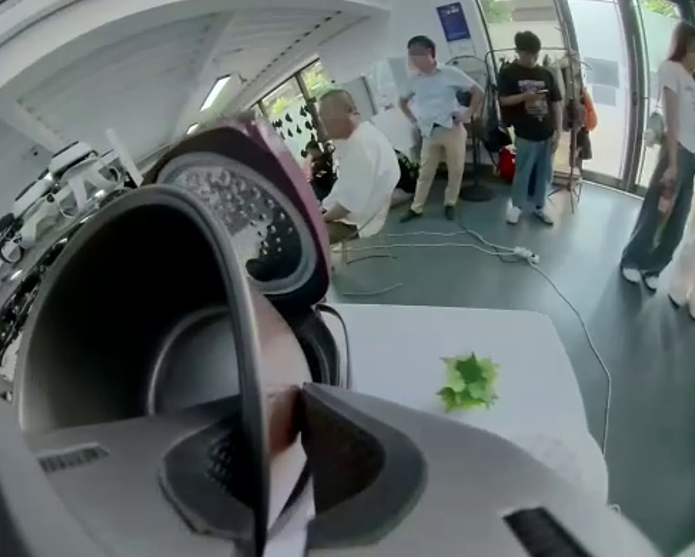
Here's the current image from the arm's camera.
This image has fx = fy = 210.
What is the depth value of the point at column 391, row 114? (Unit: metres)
2.47
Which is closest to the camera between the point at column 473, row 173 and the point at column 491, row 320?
point at column 491, row 320
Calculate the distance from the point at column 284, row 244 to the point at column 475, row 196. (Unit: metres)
2.65
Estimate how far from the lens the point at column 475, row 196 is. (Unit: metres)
2.23
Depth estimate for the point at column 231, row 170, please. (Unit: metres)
0.17
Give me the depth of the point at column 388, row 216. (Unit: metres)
2.37
